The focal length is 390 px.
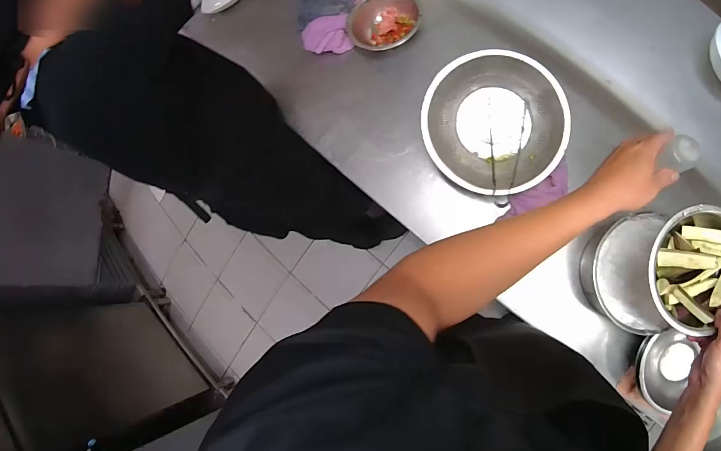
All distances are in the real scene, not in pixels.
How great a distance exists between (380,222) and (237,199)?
59.0cm

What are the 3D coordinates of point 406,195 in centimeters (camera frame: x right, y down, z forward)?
(8.6, -5.5, 71.6)

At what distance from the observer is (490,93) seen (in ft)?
2.070

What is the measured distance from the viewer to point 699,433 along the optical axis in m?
0.281

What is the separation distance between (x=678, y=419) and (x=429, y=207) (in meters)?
0.544

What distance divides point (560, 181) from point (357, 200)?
55.4 centimetres

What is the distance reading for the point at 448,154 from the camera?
62.3cm

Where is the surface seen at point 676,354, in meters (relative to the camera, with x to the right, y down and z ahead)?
(0.558, 0.246, 0.501)

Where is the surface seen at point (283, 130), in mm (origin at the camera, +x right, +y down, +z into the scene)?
(-156, -181, 734)

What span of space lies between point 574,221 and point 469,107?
1.119 ft

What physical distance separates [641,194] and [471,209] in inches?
13.74

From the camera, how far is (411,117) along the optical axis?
2.399ft

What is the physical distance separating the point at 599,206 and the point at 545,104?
10.98 inches

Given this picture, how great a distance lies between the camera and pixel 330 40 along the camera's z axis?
0.781 metres

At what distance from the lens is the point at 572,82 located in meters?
0.631

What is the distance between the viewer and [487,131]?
63.5 centimetres

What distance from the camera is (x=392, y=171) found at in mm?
730

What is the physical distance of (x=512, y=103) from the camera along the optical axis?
0.620 meters
